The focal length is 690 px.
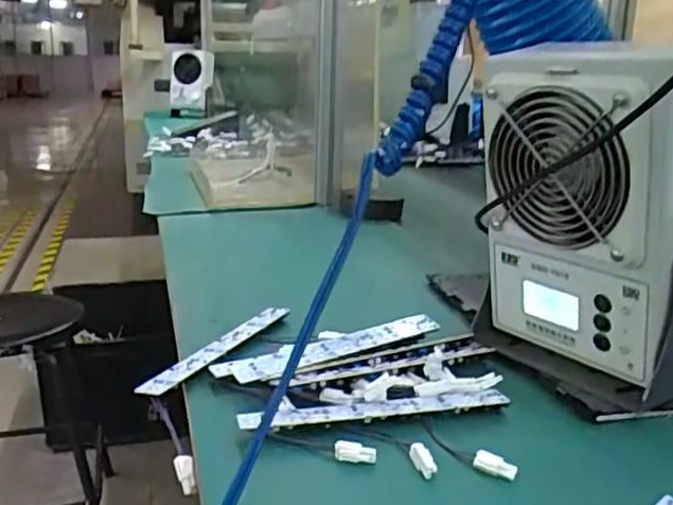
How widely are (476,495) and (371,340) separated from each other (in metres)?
0.195

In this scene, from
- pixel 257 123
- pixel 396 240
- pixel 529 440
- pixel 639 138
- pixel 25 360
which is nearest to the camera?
pixel 639 138

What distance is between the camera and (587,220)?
20.10 inches

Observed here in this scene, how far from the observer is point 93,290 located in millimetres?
2400

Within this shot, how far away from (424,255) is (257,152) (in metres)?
0.848

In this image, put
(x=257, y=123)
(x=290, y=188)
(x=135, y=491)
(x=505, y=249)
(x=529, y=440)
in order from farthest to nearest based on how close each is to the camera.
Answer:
(x=257, y=123), (x=135, y=491), (x=290, y=188), (x=505, y=249), (x=529, y=440)

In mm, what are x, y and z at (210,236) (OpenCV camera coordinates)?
(-212, -28, 1153)

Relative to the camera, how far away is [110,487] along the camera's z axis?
1.757m

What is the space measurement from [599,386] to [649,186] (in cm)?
17.4

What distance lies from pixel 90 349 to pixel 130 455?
31.6cm

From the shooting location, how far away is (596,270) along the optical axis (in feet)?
1.694

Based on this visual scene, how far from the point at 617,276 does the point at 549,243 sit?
0.062 meters

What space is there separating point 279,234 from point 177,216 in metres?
0.176

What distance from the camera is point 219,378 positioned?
54.6 cm

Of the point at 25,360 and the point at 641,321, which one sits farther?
the point at 25,360

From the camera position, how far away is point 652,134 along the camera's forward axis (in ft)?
1.438

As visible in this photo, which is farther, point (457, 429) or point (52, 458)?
point (52, 458)

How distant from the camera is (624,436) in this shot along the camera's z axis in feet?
1.595

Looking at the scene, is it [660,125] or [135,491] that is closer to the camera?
[660,125]

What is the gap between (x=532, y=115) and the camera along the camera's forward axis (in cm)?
53.2

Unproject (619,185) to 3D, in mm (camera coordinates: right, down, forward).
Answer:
(188, -45, 464)

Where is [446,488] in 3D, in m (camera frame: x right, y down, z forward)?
(0.069, 0.147, 0.433)

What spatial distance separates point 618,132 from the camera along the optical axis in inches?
16.99
